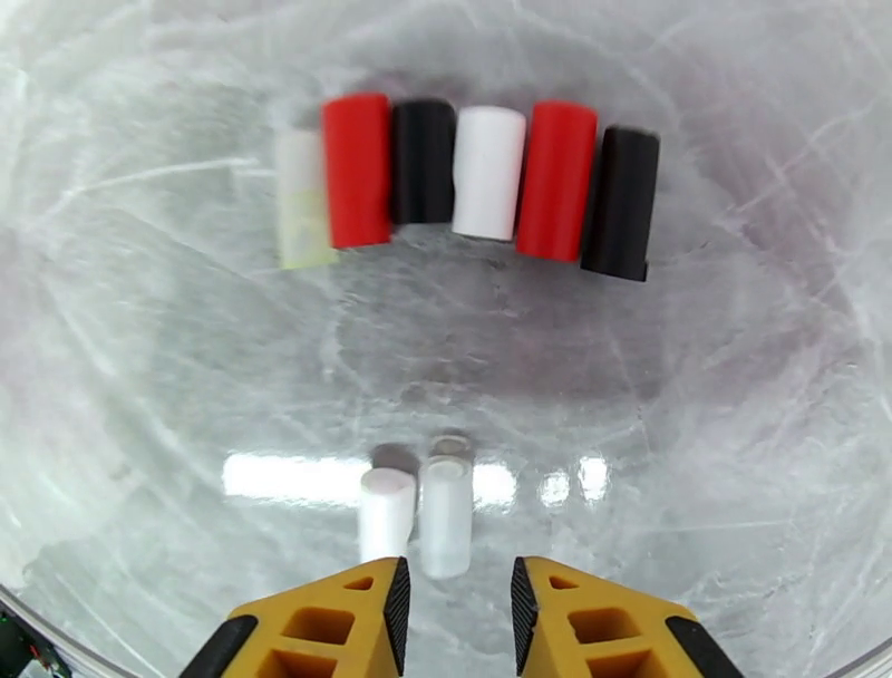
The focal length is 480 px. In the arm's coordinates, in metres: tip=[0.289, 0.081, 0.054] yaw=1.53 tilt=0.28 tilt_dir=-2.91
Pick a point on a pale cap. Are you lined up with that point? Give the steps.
Pale cap: at (446, 519)
Going straight down, the gripper lands at: (478, 472)
Offset right in the picture ≈ -0.009 m
Offset up in the picture ≈ -0.017 m
Picture right, in the arm's axes = (cos(yaw), sin(yaw)) = (cos(1.53), sin(1.53)) = (0.041, 0.999)
Picture up, in the arm's axes = (-sin(yaw), cos(yaw)) = (-0.999, 0.041)
Move = offset right · picture right + offset up · picture up = -0.009 · (0.041, 0.999) + (-0.017) · (-0.999, 0.041) = (0.017, -0.010) m
New position = tip + move = (0.289, 0.081) + (0.017, -0.010) = (0.306, 0.071) m
Length of the move = √(0.017² + (-0.010)²) = 0.01972 m
Lined up (within 0.02 m)? 0.01972 < 0.02, so yes
